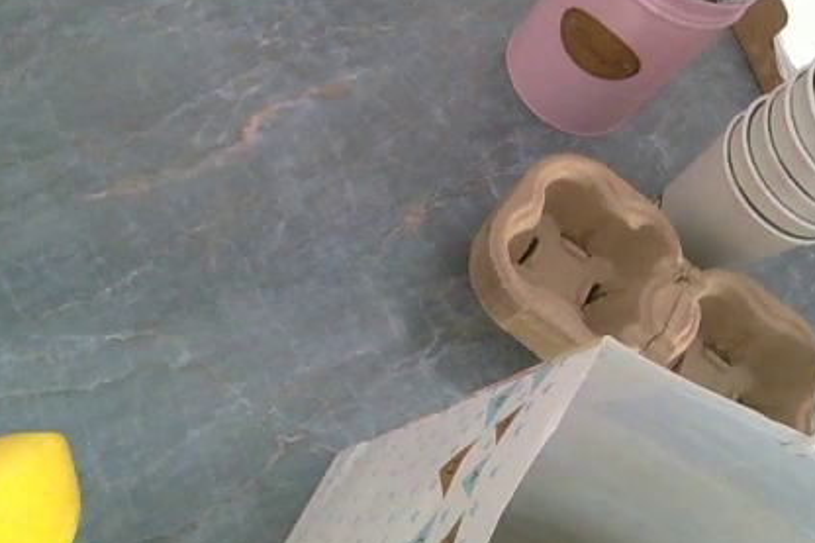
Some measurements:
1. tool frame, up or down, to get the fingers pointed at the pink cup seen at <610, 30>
Move the gripper down.
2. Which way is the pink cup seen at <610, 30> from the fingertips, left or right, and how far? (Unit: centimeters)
About 9.4 cm right.
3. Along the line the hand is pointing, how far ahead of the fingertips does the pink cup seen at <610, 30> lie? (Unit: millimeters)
Around 382 mm to go.
